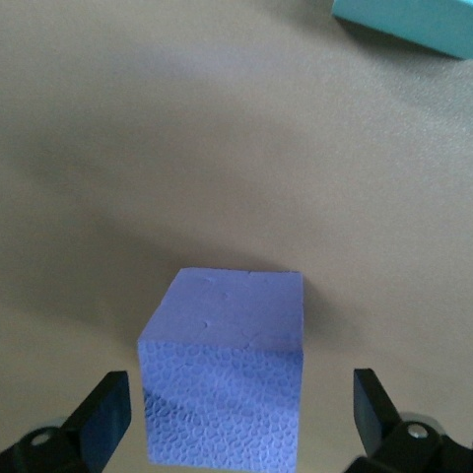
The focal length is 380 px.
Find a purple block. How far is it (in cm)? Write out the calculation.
Location: (220, 345)
Edges: (141, 366), (300, 373)
Size in the image = √((300 − 141)² + (373 − 366)²) = 159 px
Real size ≈ 5.4 cm
Depth = focal length × real size / size in the image = 380 × 5.4 / 159 = 12.9 cm
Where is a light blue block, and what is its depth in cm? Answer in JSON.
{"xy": [463, 29], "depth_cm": 11.2}
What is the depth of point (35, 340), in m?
0.205
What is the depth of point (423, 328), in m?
0.190
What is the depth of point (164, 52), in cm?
15.5
